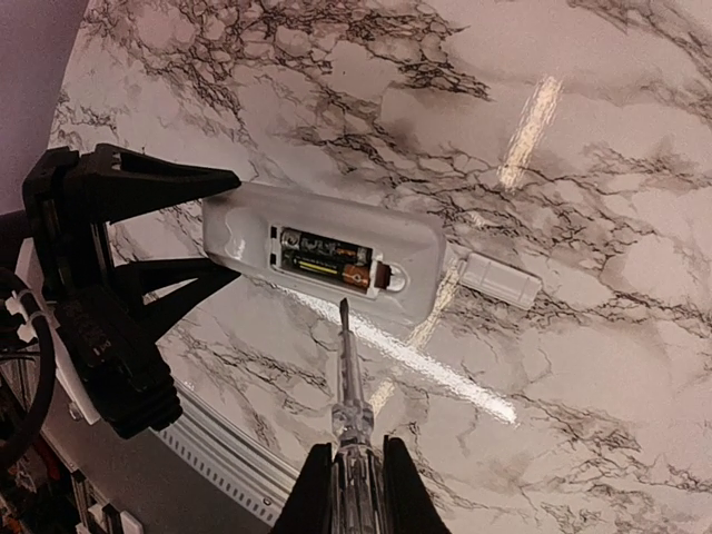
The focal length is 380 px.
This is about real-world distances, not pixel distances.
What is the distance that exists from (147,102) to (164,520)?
63.8cm

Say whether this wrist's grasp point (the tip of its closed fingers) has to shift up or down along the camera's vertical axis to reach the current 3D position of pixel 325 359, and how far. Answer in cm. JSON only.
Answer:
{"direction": "down", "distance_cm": 3.0}

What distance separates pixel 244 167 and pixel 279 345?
0.159m

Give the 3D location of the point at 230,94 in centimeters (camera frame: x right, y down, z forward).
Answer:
(-10.3, -15.1, 30.7)

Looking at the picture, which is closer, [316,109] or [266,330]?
[316,109]

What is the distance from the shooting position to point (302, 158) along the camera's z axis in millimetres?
294

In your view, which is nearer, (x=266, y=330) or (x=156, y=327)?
(x=156, y=327)

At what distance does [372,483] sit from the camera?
7.7 centimetres

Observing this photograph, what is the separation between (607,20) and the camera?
0.189 m

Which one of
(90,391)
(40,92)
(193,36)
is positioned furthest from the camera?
(40,92)

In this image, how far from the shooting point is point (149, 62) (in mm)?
338

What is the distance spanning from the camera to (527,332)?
0.255 meters

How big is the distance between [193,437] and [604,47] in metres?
0.560

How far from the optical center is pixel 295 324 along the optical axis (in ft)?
1.064

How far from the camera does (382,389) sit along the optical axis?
1.002ft

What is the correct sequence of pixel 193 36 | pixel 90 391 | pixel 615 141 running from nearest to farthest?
pixel 90 391
pixel 615 141
pixel 193 36

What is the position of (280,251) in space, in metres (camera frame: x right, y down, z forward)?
(-0.032, -0.006, 0.182)

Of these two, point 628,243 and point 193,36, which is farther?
point 193,36

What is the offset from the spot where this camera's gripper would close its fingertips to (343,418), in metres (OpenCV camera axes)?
(-0.003, -0.009, 0.006)

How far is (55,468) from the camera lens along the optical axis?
5.282 feet

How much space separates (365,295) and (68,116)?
51.4 centimetres

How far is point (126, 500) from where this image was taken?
54.8 centimetres

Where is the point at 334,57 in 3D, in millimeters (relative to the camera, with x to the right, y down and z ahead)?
(-10, -160, 268)

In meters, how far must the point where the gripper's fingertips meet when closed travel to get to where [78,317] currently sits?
0.096

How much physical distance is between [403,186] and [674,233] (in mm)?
205

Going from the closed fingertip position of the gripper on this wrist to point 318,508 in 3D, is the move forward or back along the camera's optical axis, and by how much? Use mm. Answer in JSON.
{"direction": "back", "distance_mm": 31}

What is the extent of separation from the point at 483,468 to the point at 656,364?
0.553ft
